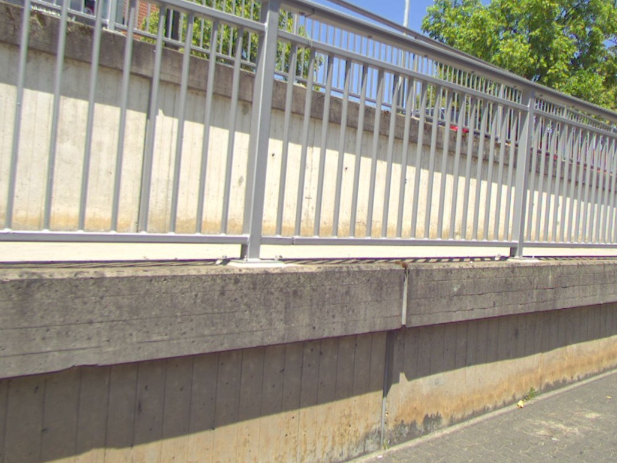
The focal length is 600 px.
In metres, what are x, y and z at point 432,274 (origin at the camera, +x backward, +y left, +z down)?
(-3.51, -0.73, 0.24)

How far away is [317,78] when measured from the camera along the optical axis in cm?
307

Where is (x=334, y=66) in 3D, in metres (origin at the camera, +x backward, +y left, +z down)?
(-3.17, -0.14, -0.85)

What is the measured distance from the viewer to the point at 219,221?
269 inches

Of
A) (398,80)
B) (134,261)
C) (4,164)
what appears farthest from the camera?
(4,164)

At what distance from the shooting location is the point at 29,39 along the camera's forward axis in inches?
86.7

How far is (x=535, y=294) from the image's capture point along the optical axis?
4.26 meters

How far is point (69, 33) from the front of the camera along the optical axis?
2.28 metres

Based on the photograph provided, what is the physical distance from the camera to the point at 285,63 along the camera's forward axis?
2.86 metres

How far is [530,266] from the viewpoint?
419 cm

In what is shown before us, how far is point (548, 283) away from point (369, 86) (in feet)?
7.03

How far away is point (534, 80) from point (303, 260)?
94.9 inches

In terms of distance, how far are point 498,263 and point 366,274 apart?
4.05ft

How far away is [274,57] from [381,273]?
1215 millimetres

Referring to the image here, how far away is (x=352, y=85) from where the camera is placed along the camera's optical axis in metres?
3.25

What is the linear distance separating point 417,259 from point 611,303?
8.69 feet

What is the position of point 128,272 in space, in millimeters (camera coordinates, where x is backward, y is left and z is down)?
(-2311, 694, 151)

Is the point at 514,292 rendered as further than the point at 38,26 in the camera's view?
Yes

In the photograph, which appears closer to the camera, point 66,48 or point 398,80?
point 66,48

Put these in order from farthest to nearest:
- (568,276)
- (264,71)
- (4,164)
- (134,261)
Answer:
(4,164) > (568,276) > (264,71) > (134,261)

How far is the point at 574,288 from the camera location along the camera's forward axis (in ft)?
15.3

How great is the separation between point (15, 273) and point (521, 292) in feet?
10.7

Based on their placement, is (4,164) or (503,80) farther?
(4,164)
